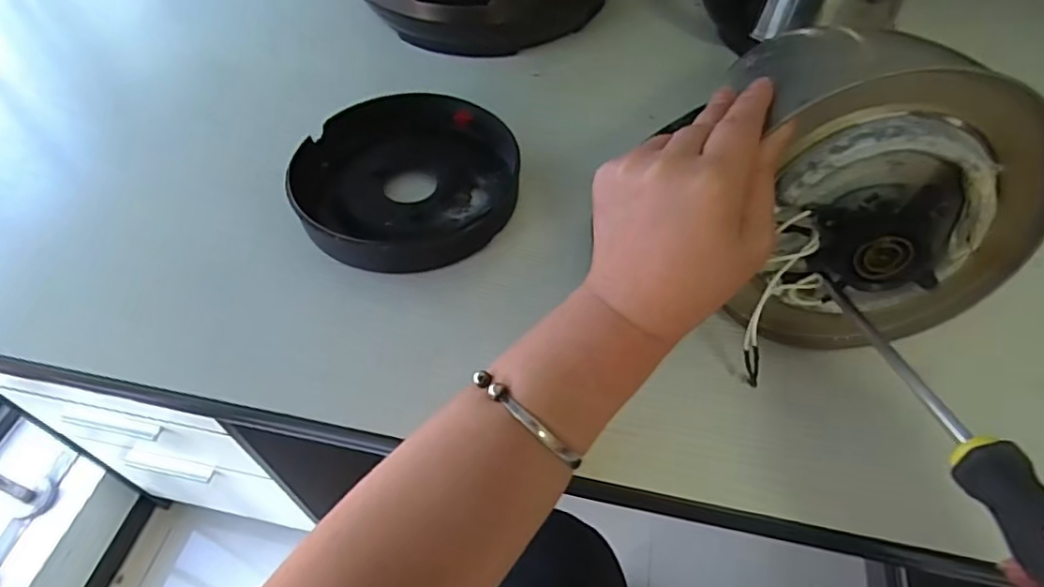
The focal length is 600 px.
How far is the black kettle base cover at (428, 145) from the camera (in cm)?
41.6
